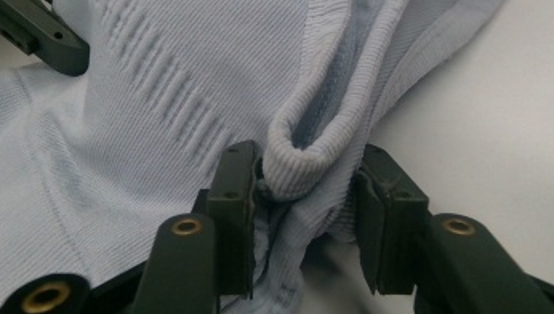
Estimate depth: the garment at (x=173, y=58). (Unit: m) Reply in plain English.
The garment at (x=173, y=58) is at a depth of 0.101m.
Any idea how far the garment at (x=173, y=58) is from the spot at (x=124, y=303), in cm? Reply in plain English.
The garment at (x=173, y=58) and the spot at (x=124, y=303) are 6.8cm apart.
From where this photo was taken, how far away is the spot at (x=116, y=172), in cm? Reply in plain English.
The z-distance from the camera to the spot at (x=116, y=172) is 11.1cm.
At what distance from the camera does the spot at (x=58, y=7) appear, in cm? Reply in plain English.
Measured from the camera, the spot at (x=58, y=7) is 13.9cm away.
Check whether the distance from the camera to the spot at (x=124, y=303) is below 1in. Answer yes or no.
no
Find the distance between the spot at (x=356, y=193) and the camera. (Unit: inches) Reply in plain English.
In camera coordinates, the spot at (x=356, y=193) has a depth of 3.5in.
